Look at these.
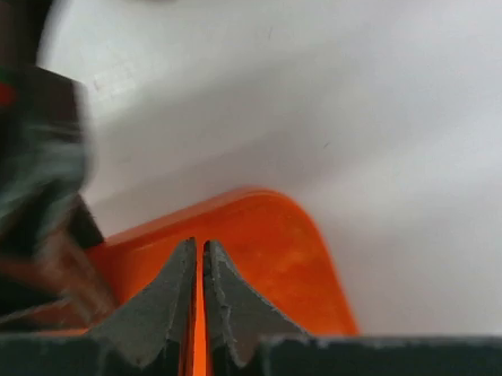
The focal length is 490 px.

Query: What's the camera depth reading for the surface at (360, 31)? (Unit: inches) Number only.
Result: 9.1
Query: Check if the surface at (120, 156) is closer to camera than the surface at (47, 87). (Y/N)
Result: N
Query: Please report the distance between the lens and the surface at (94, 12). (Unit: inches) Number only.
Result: 8.8
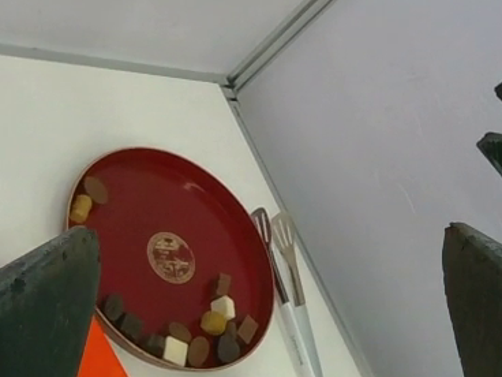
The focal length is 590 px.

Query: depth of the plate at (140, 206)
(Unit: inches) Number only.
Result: 29.3
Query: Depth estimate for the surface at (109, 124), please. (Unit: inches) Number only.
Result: 31.2
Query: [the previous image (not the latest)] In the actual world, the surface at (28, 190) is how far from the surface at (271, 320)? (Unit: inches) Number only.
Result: 1.8
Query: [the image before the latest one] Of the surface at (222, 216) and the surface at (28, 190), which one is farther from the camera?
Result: surface at (222, 216)
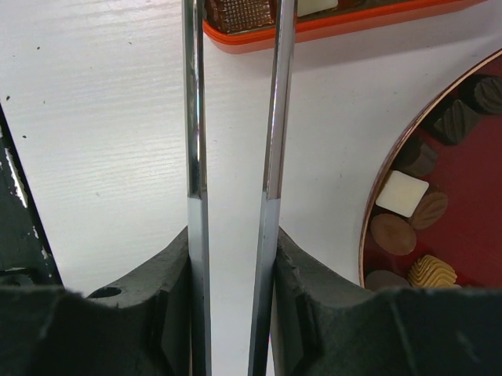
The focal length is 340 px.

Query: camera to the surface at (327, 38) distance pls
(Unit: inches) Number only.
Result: 8.9
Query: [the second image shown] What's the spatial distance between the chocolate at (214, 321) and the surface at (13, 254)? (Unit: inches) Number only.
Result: 9.2
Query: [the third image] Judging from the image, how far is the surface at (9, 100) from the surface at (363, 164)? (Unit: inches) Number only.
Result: 10.2
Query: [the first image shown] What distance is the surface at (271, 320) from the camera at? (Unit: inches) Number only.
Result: 3.4
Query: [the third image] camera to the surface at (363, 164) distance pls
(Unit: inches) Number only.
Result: 9.9
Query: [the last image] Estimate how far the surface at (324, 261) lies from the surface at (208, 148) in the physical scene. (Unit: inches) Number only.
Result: 5.0
